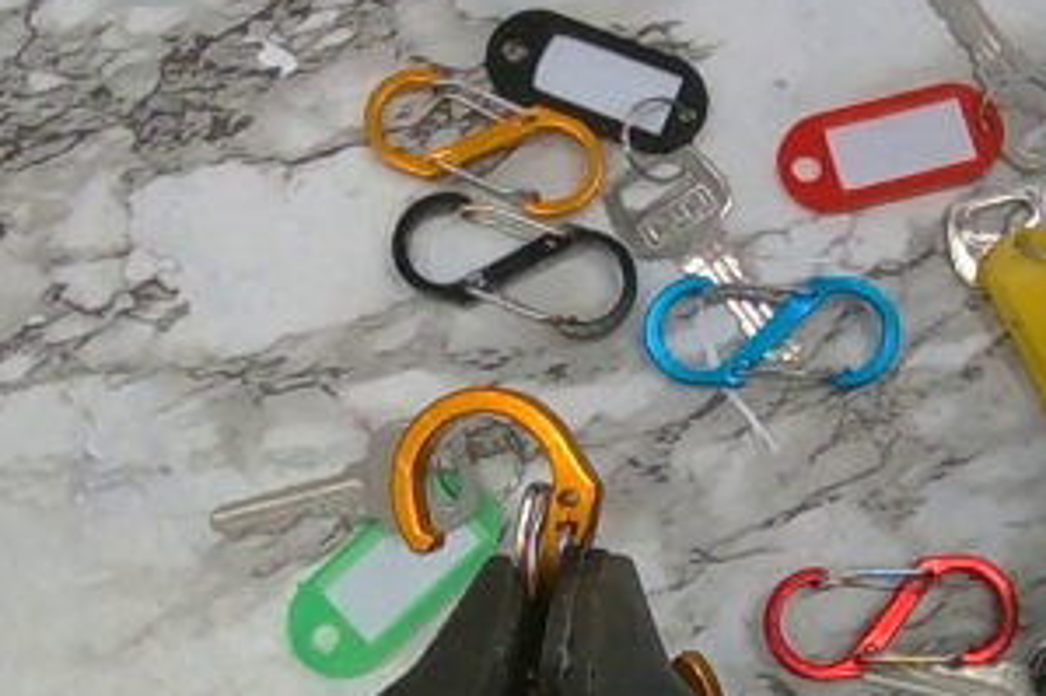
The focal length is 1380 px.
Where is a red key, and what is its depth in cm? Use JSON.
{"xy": [928, 138], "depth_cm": 29.0}
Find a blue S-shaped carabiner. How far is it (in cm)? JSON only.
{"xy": [788, 302], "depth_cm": 27.9}
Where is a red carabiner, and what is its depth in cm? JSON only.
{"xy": [872, 652], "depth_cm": 26.8}
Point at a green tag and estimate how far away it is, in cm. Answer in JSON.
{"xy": [376, 589], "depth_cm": 27.0}
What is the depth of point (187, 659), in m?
0.268
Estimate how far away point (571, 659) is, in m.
0.108
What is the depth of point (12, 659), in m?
0.267
